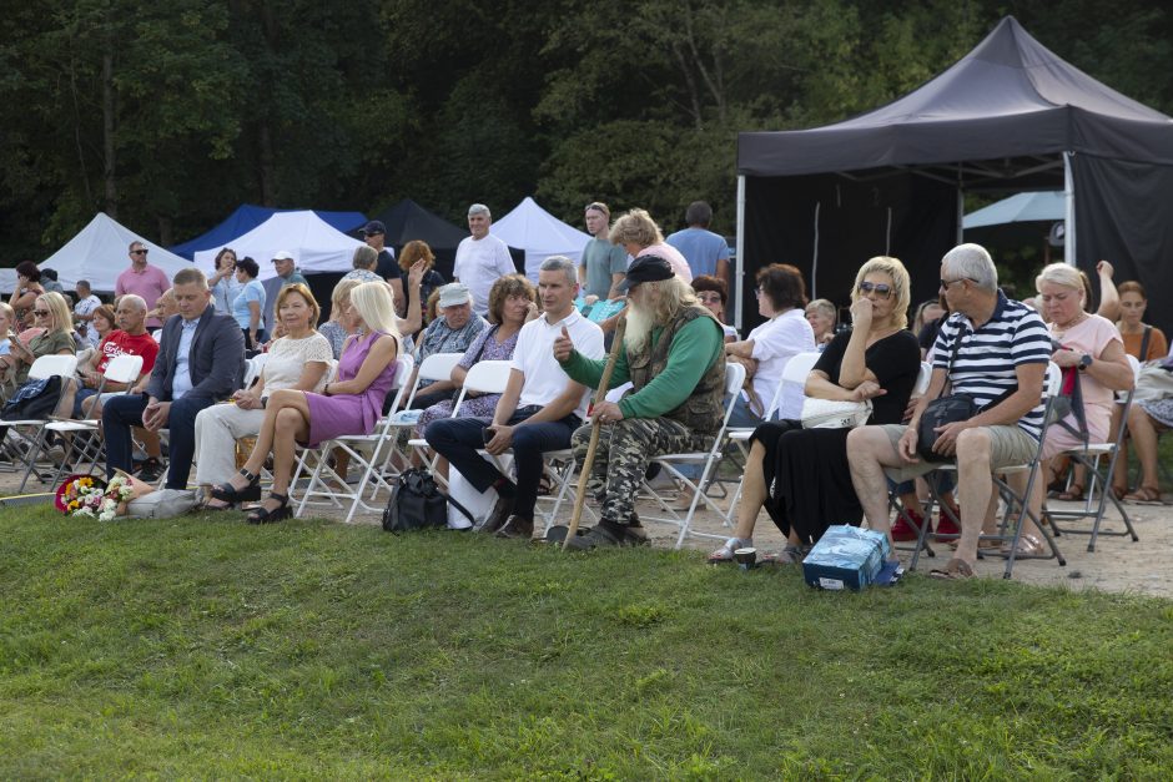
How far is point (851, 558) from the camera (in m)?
5.27
